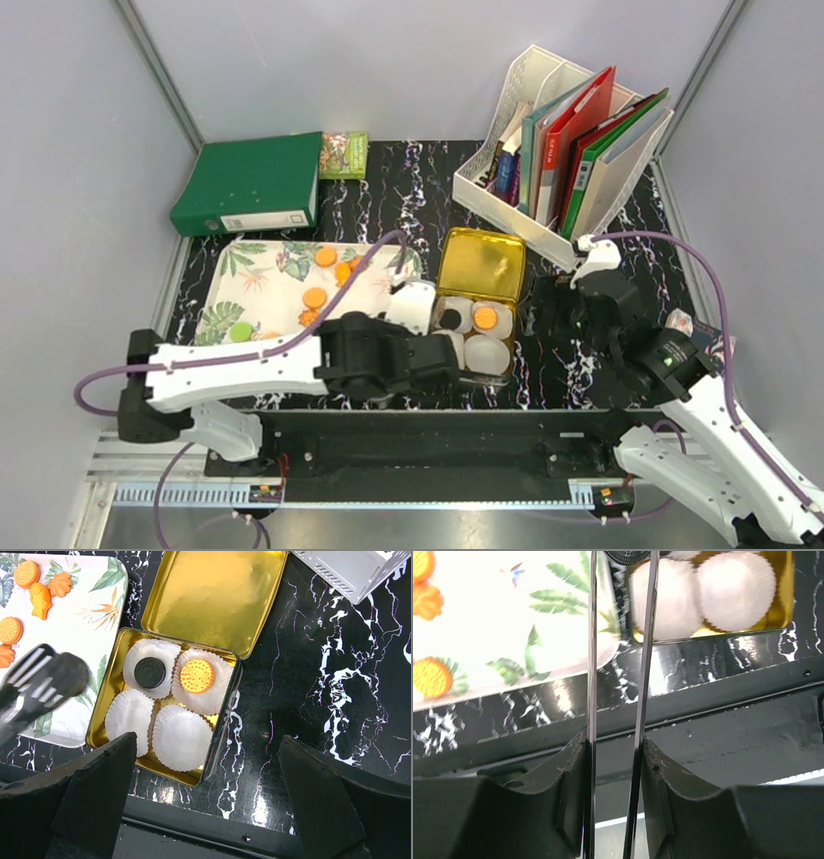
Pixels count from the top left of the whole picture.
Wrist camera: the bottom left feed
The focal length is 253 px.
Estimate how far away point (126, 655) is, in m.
0.37
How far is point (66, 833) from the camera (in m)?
0.08
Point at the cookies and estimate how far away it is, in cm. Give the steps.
Position in the image: (196, 675)
Endpoints: (180, 675), (214, 675)
Apparent size = 214 - 180 = 34 px
Physical size ≈ 4.8 cm
Distance = focal length × physical size / apparent size = 253 × 4.8 / 34 = 35.7 cm
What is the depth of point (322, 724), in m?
0.31
